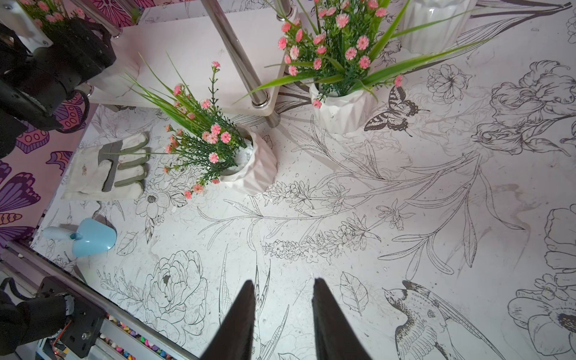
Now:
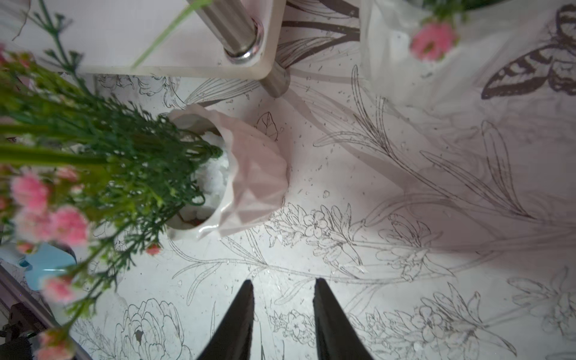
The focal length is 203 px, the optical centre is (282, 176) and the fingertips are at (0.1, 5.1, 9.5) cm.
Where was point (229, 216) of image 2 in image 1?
[251, 170]
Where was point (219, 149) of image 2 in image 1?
[245, 144]
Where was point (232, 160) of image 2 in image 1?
[254, 145]
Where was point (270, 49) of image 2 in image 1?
[272, 103]
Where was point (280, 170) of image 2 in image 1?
[274, 161]
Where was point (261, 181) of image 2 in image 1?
[265, 160]
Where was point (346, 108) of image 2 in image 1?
[307, 133]
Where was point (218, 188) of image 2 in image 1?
[244, 162]
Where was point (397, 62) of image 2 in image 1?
[324, 112]
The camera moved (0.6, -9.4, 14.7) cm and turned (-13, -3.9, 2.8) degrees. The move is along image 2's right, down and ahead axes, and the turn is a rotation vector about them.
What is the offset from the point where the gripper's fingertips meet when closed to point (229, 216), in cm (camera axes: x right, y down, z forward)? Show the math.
Same point in image 1: (251, 170)
Lens distortion: small
Corrected for the turn = (251, 170) rotated by (13, 3.9, -2.8) degrees = (263, 124)
Parallax in y = 124 − 216 = -92 px
Pixels from centre = 124 − 176 = -52 px
Depth = (focal length × move down − pixels from centre × move ahead) / parallax = (203 × (-9.4) − (-52) × 14.7) / (-92) = (-1908.2 − (-764.4)) / (-92) = -1143.8 / (-92) = 12.4 cm
Right of the camera ≈ -3.2 cm
Down from the camera ≈ 2.3 cm
Offset = (right, down, depth) − fingertips = (-3.2, 2.3, 12.4) − (0.1, 5.1, 9.5) = (-3.3, -2.8, 2.9) cm
Would closing now pinch that exact spot? no
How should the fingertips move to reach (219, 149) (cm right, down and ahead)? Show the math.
Same point in image 1: (245, 144)
Lens distortion: small
Corrected for the turn = (245, 144) rotated by (13, 3.9, -2.8) degrees = (255, 96)
Parallax in y = 96 − 149 = -53 px
Pixels from centre = 96 − 176 = -80 px
Depth = (focal length × move down − pixels from centre × move ahead) / parallax = (203 × (-9.4) − (-80) × 14.7) / (-53) = (-1908.2 − (-1176)) / (-53) = -732.2 / (-53) = 13.8 cm
Right of the camera = (x − centre x) × depth / focal length = (219 − 282) × 13.8 / 203 = -4.3 cm
Down from the camera = (y − centre y) × depth / focal length = (149 − 176) × 13.8 / 203 = -1.8 cm
Offset = (right, down, depth) − fingertips = (-4.3, -1.8, 13.8) − (0.1, 5.1, 9.5) = (-4.4, -6.9, 4.3) cm
Would closing now pinch that exact spot? no
